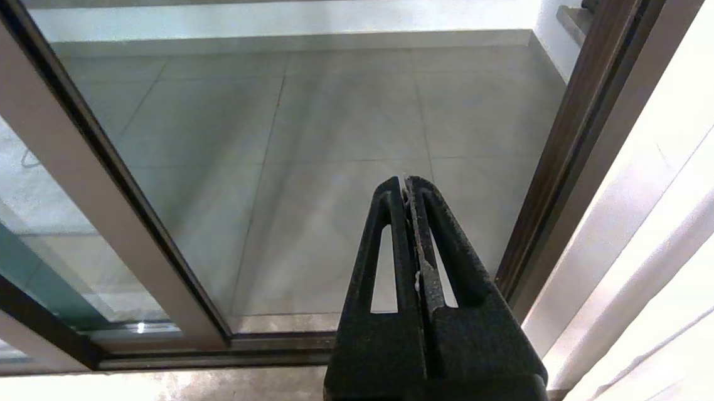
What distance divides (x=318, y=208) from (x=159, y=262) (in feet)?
1.87

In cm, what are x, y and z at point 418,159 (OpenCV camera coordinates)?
(20.7, -13.8, 135.5)

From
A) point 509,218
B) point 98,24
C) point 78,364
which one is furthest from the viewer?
point 98,24

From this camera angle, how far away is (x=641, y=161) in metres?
0.38

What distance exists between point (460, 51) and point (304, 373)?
146.4 centimetres

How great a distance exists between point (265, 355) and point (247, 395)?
0.09 meters

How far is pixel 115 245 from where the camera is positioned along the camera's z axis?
0.71 metres

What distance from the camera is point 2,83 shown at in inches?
18.99

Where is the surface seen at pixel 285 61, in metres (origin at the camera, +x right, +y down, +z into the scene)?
(-0.315, -0.612, 1.788)

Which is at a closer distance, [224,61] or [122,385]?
[122,385]

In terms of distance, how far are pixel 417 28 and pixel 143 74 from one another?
123.8 cm

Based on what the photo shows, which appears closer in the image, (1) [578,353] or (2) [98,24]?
(1) [578,353]

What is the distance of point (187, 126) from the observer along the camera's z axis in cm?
154.3

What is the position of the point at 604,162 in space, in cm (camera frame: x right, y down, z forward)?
(27.4, -4.2, 43.4)

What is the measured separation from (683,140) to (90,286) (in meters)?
1.05

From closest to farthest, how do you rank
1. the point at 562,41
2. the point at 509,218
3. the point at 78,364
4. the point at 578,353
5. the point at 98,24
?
the point at 578,353, the point at 78,364, the point at 509,218, the point at 562,41, the point at 98,24

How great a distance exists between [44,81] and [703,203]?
692 mm

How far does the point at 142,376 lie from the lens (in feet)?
3.14

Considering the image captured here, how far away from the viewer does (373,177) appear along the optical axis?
1.32m

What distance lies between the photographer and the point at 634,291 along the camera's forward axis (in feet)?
1.44

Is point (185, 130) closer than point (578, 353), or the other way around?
point (578, 353)

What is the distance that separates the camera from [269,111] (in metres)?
1.57

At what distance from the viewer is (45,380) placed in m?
0.98
